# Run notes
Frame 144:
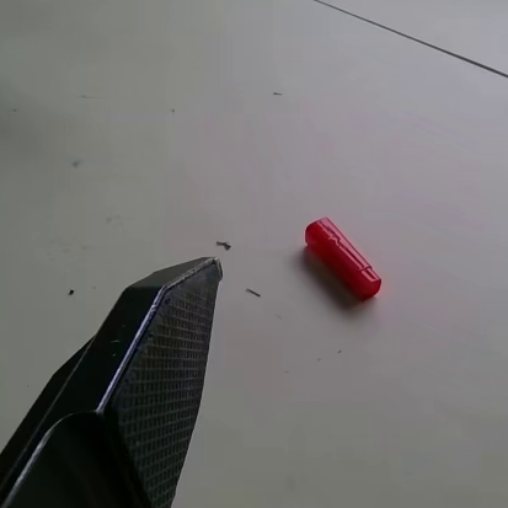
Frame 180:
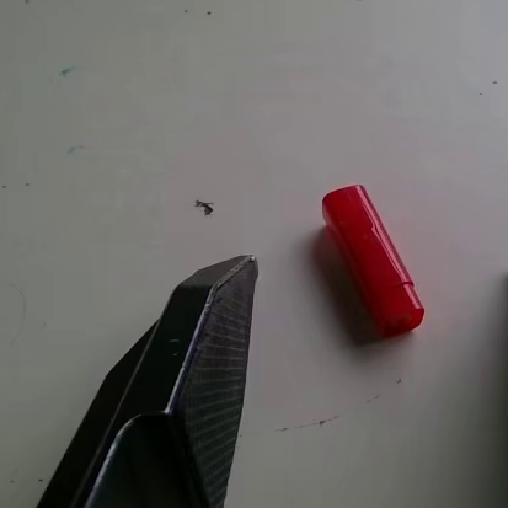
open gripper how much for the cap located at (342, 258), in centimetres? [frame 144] 1.2 centimetres
